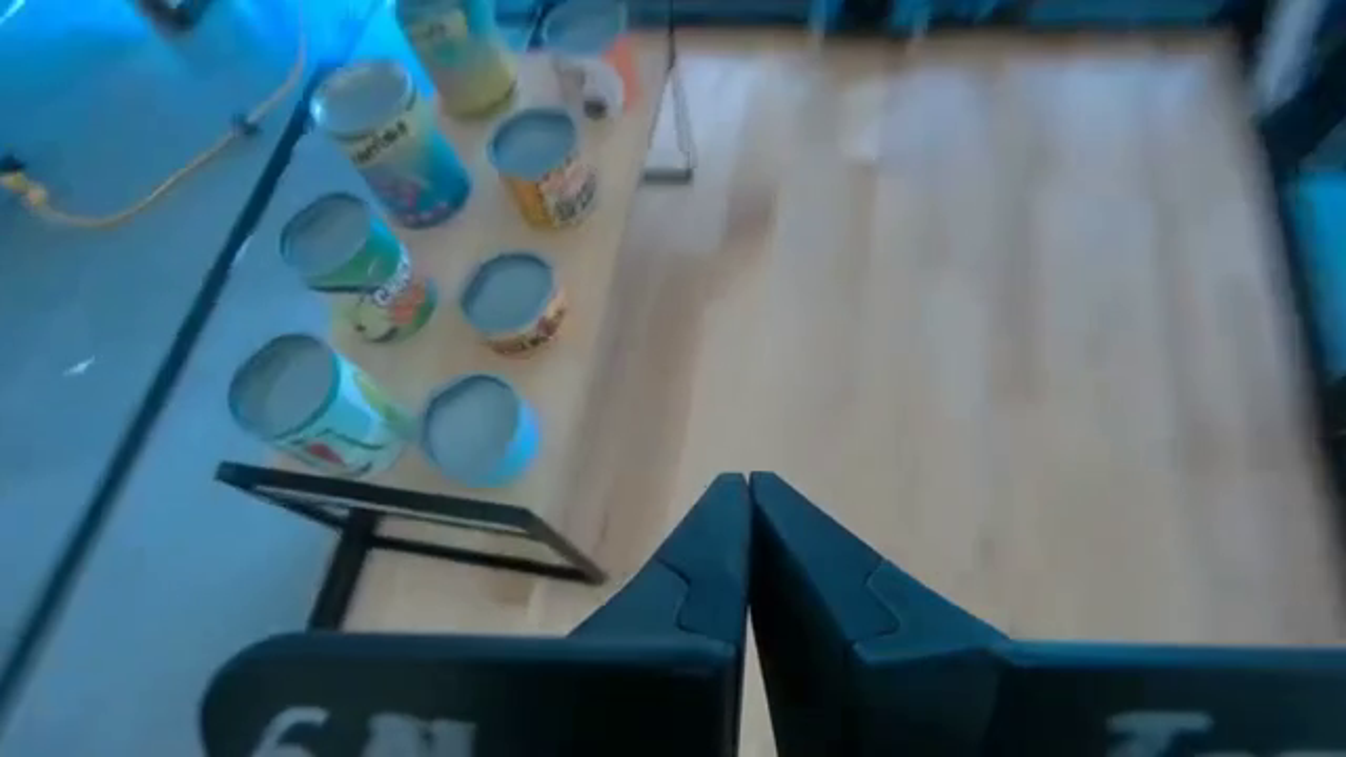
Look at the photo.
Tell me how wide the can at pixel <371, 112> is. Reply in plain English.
I'd say 0.061m.

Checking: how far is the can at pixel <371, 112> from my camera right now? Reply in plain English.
The depth is 0.426m.

